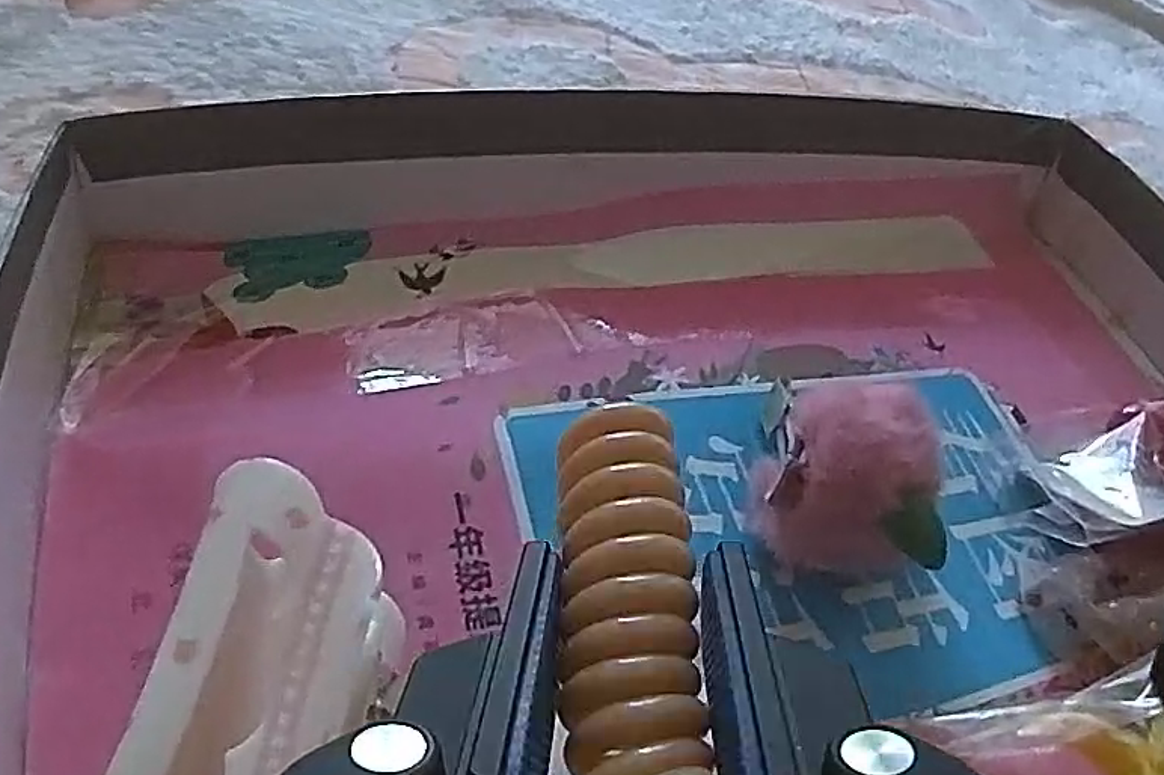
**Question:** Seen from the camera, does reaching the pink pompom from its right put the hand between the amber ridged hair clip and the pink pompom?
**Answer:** no

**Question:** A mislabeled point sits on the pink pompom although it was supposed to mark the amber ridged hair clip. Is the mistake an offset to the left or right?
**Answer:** right

